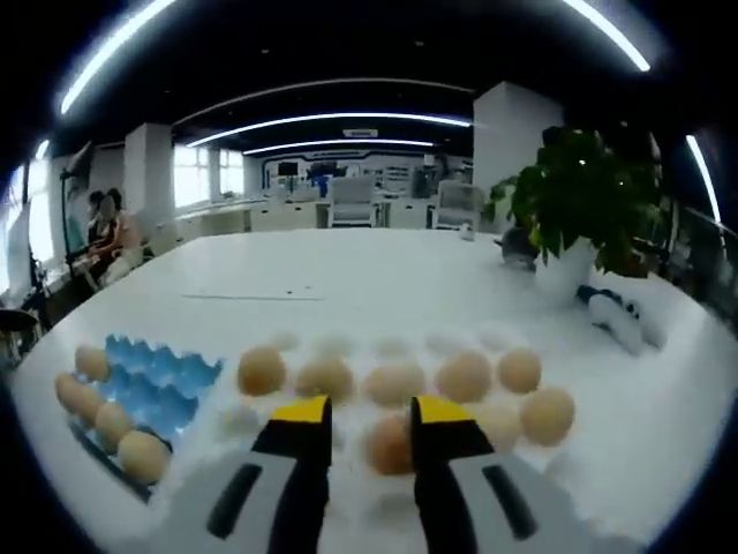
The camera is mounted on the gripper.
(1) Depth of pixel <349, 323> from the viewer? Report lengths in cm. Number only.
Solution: 31.2
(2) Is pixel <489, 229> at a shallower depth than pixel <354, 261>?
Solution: No.
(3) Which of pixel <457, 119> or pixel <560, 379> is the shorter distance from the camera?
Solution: pixel <560, 379>
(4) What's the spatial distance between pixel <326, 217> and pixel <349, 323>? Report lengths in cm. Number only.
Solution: 245.2
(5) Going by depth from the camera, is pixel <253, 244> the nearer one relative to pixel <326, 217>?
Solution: Yes.
